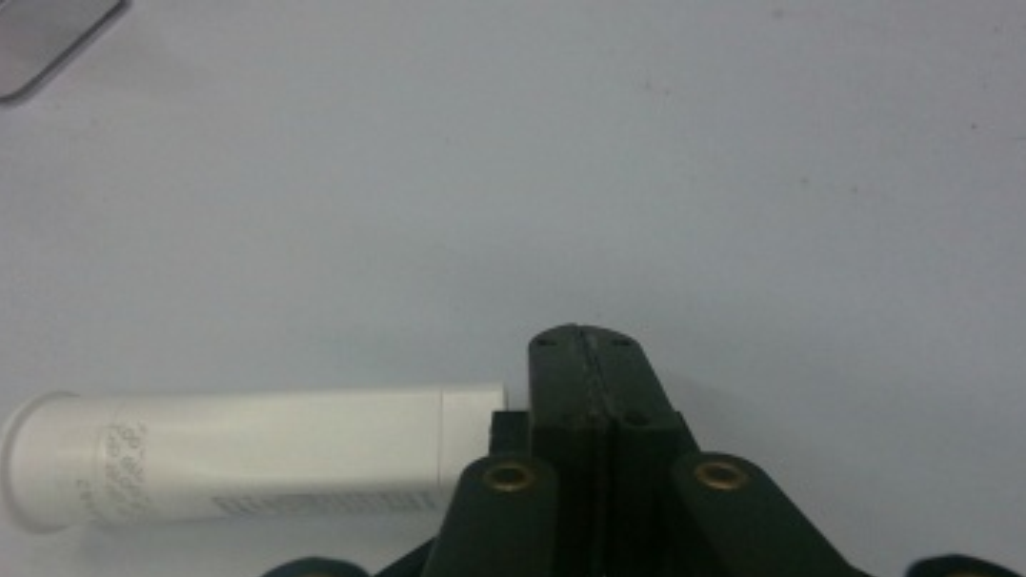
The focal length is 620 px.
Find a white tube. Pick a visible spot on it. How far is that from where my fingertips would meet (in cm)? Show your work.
Where the fingertips would meet: pixel (573, 378), depth: about 11.2 cm
White tube: pixel (110, 461), depth: about 10.7 cm
Ahead = object depth - fingertip depth = 10.7 - 11.2 = -0.5 cm
Right of the fingertips: about -8.1 cm
Down from the fingertips: about 1.4 cm
Total distance = sqrt(ahead^2 + right^2 + down^2) = sqrt((-0.5)^2 + (-8.1)^2 + 1.4^2) = 8.2 cm
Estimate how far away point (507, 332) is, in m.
0.143
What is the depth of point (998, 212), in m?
0.150
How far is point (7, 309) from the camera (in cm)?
15.6
